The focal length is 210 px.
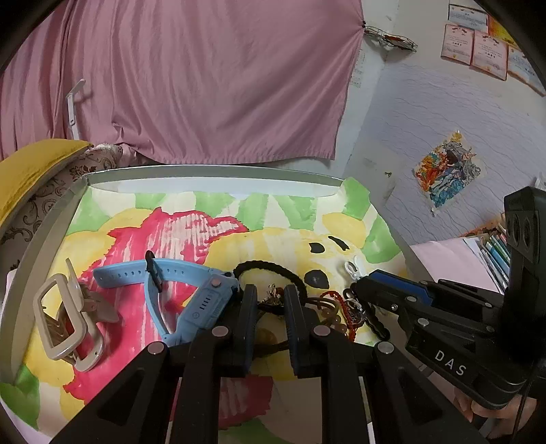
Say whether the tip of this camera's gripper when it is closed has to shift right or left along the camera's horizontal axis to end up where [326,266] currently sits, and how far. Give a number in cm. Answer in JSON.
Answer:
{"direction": "right", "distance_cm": 5.1}

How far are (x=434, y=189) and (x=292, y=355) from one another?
1060 millimetres

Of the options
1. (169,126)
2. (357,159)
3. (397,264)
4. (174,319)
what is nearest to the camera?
(174,319)

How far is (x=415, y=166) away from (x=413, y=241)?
38.8cm

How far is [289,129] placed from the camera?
105.6 centimetres

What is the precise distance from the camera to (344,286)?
0.549ft

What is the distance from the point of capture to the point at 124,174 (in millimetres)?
189

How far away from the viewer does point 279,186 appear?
0.253m

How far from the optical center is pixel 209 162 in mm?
1101

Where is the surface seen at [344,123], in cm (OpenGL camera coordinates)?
(46.8, 71.4, -111.4)

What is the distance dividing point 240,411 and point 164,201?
7.95 inches

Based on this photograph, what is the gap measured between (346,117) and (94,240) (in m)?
1.363

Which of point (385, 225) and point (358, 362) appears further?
point (385, 225)

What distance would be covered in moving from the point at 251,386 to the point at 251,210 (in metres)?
0.167

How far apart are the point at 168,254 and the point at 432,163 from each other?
1.103 meters

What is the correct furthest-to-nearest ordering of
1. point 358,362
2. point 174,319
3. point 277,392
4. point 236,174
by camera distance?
point 236,174, point 174,319, point 277,392, point 358,362

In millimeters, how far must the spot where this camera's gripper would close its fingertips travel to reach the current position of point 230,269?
41

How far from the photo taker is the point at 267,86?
86.2 cm

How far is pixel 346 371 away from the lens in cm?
5.3

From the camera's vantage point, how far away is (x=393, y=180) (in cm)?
99.4

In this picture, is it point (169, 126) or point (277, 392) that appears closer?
point (277, 392)

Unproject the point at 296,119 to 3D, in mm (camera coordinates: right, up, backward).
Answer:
(145, 652, -1018)

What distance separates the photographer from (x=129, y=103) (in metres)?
0.723

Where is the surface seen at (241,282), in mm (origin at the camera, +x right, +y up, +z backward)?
(-21, -32, -150)

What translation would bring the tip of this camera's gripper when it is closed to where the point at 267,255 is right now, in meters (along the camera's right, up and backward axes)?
(-0.002, 0.020, -0.045)

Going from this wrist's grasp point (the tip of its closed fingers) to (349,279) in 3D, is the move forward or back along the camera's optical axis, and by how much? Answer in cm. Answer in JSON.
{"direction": "forward", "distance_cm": 4.4}

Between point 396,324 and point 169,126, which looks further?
point 169,126
